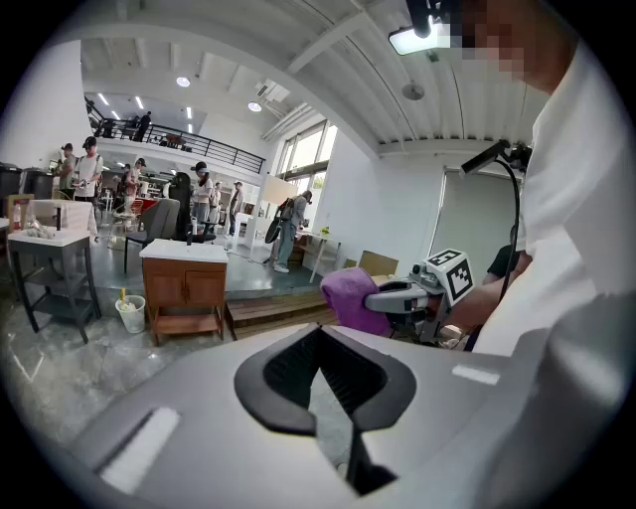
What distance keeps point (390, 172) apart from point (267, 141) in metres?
6.462

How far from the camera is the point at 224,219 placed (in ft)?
16.046

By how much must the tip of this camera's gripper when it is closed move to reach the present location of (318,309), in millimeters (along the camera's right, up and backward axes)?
(-5, -790, -1962)

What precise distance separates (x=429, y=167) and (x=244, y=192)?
5695 millimetres

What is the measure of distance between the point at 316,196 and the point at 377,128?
254.2cm

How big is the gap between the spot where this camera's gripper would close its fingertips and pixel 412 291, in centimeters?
17.4

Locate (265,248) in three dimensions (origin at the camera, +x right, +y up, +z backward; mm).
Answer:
(-1586, 100, -4378)

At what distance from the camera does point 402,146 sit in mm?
2135

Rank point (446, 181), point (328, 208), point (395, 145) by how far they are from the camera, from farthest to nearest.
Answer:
point (328, 208) → point (395, 145) → point (446, 181)

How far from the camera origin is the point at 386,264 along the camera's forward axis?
2.405 meters

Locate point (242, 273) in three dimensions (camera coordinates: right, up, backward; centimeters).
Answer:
(-114.5, -34.4, -212.1)

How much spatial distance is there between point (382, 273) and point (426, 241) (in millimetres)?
902

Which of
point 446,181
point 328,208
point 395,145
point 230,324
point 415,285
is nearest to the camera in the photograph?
point 415,285

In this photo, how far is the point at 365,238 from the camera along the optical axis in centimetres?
273.3

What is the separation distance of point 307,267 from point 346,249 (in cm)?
104.9

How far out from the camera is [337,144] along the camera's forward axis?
10.927 feet

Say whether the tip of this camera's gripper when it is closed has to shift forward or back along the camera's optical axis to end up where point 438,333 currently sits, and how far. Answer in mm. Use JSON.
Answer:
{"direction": "forward", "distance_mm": 100}

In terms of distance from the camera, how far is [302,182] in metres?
4.949

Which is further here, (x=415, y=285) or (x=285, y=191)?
(x=285, y=191)

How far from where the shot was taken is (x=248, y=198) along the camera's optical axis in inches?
209.98

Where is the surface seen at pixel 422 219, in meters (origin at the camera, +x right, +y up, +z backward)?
(1.635, 0.503, -2.039)

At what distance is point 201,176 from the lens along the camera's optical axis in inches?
79.15

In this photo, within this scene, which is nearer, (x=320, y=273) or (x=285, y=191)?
(x=320, y=273)

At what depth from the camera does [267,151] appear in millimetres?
6268

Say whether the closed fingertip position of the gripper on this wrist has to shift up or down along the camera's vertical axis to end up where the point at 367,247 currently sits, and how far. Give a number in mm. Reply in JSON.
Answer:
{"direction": "up", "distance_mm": 133}

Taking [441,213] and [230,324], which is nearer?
[230,324]

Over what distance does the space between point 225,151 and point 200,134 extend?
4.264 ft
